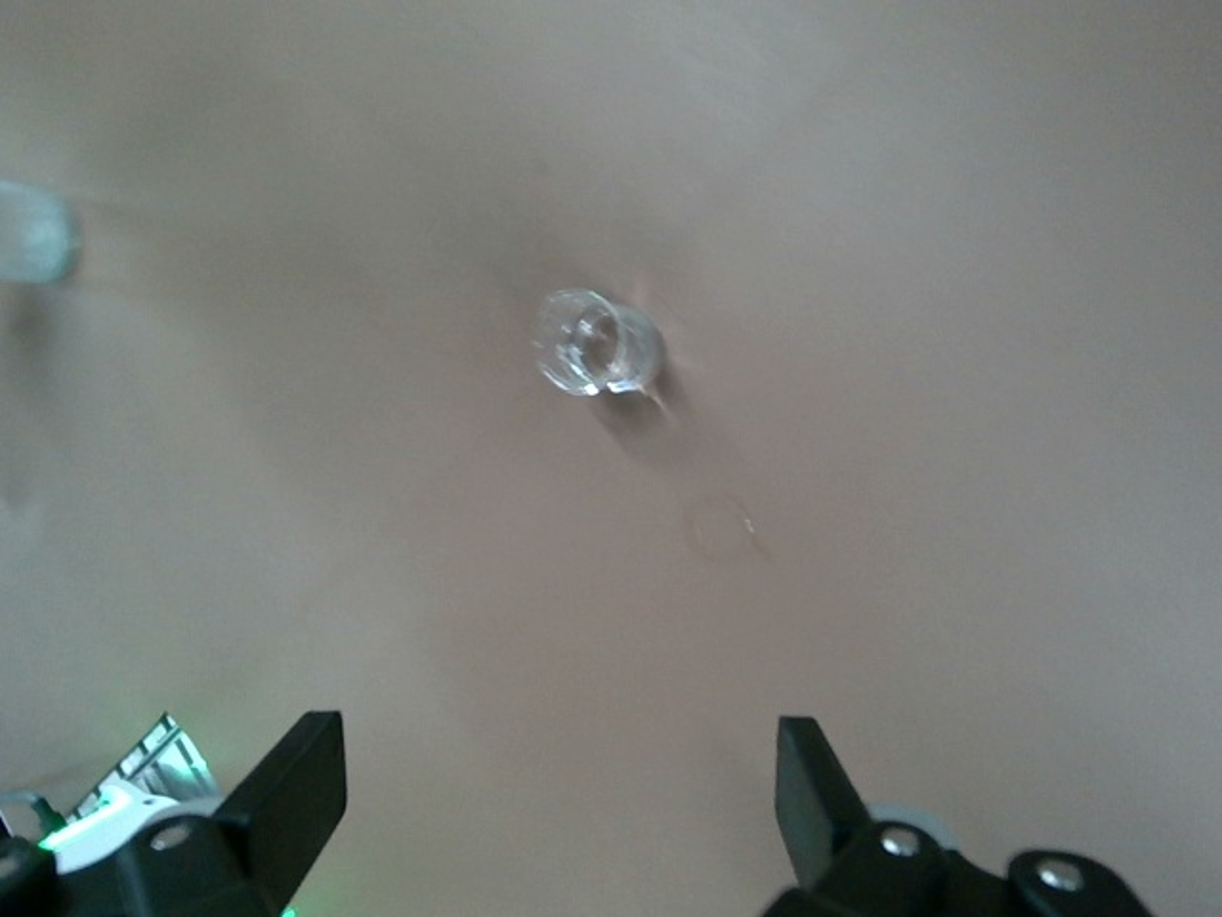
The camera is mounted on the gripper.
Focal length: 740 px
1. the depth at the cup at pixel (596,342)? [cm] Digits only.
41
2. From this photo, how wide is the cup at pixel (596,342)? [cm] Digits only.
5
